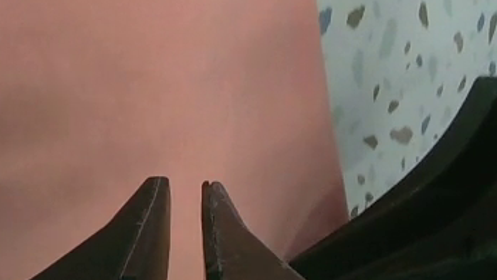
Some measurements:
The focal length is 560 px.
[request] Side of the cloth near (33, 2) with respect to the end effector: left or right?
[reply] left
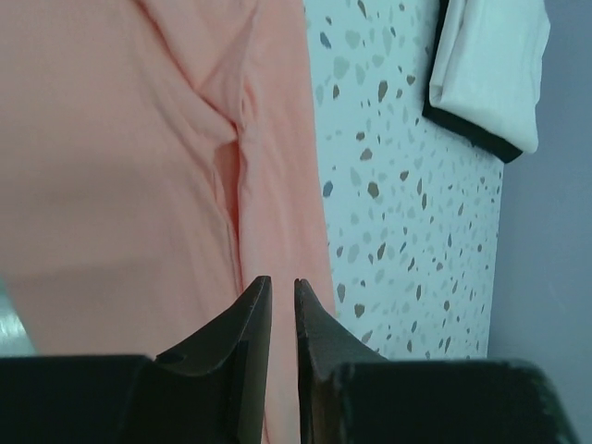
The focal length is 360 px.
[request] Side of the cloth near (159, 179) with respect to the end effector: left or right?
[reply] left
